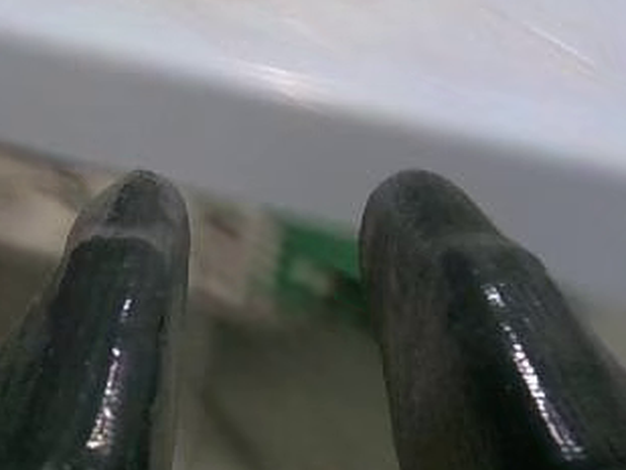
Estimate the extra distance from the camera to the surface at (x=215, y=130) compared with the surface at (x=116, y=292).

15.6 cm.

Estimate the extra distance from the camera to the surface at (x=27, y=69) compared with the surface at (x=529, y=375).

15.6 cm.

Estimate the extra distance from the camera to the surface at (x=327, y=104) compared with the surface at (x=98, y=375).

16.0 cm.

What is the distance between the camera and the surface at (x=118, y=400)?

6.0 cm.

